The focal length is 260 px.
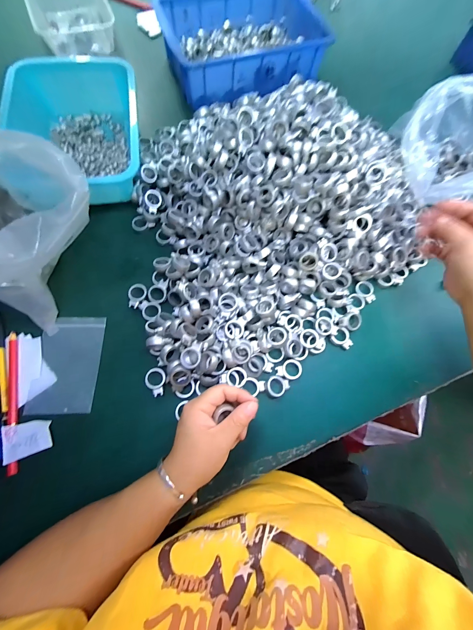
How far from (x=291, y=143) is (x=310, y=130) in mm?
41

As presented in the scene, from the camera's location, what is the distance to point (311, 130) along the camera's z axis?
35.7 centimetres

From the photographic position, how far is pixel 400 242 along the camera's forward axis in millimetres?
399

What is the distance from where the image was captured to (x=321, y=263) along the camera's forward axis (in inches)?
14.19

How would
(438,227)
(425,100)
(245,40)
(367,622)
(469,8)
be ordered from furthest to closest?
1. (469,8)
2. (245,40)
3. (425,100)
4. (438,227)
5. (367,622)

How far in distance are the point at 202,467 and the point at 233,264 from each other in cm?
25.3

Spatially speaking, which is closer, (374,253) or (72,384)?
(72,384)

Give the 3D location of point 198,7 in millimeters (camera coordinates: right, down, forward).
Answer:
(-73, -598, 497)

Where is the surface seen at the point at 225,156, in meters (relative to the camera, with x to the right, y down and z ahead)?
(-0.015, -0.225, 0.362)

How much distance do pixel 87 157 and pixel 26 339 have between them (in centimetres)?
30.8

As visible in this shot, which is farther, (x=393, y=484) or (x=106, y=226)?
(x=393, y=484)

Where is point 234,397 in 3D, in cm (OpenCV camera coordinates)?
(-0.3, 9.0, 28.0)

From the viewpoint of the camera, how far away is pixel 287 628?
0.168 metres

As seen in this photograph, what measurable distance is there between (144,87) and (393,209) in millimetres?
581

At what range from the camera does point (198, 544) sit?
0.219 metres

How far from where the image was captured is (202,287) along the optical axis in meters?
0.360

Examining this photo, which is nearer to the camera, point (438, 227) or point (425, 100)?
point (438, 227)

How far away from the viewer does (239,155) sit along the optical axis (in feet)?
1.213

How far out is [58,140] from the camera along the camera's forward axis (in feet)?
1.414

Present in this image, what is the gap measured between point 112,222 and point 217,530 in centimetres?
44.6

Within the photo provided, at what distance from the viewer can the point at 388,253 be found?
0.381 metres

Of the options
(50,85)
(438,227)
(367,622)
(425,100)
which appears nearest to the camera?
(367,622)

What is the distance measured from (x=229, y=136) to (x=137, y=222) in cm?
18.7
